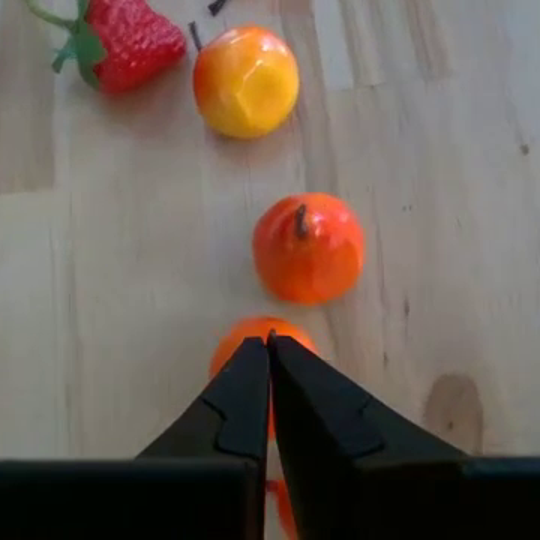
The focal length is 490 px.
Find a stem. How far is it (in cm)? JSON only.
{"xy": [66, 23], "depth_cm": 15.2}
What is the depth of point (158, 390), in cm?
15.0
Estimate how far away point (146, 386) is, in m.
0.151
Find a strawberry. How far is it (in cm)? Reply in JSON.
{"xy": [126, 42], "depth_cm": 14.5}
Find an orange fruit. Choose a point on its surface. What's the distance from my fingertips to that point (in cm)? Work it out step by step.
Where the fingertips would meet: pixel (276, 353), depth ≈ 10.9 cm
Orange fruit: pixel (306, 234), depth ≈ 12.3 cm
Ahead = object depth - fingertip depth = 12.3 - 10.9 = 1.4 cm
Right of the fingertips ≈ 0.9 cm
Down from the fingertips ≈ -2.8 cm
Total distance = √(ahead² + right² + down²) = √(1.4² + 0.9² + (-2.8)²) = 3.3 cm
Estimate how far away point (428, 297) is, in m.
0.145
